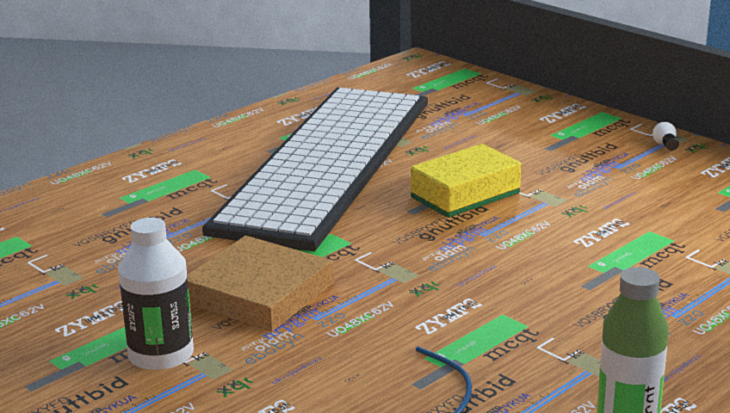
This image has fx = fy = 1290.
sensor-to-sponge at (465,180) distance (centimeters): 143
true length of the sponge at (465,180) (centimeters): 13
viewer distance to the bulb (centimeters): 157
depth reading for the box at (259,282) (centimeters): 125
